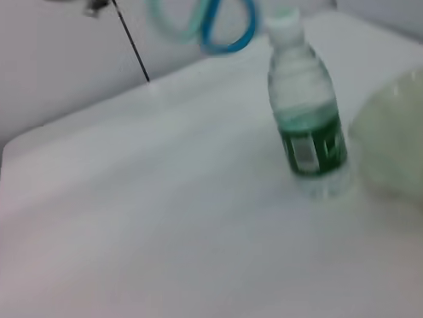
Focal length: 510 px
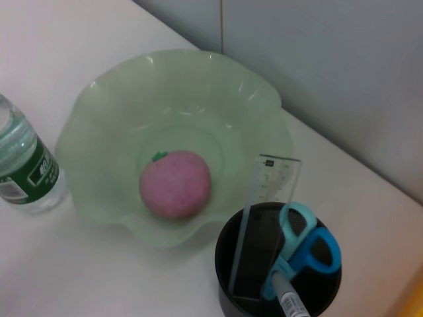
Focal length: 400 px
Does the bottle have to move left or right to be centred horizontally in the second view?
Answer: right
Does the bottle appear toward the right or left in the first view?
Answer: right
